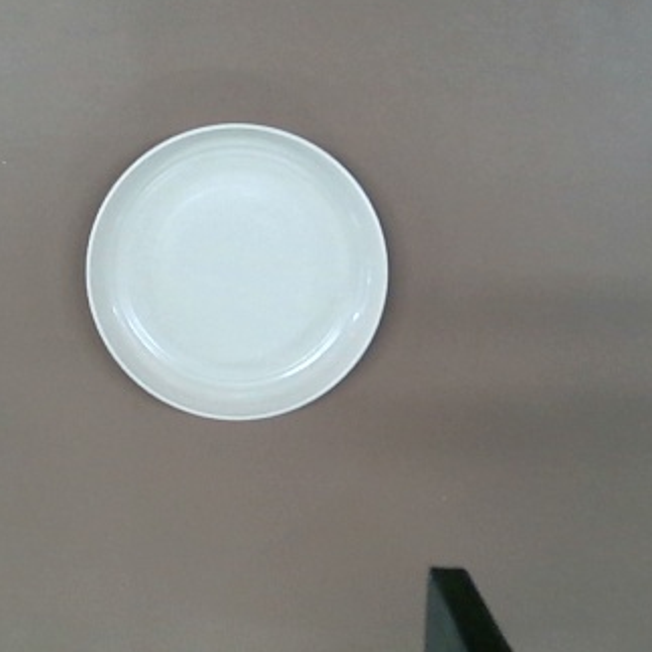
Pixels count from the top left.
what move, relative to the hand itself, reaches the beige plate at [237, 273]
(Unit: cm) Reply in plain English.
Approximately 0.2 centimeters right, 3.4 centimeters up and 37.7 centimeters forward.
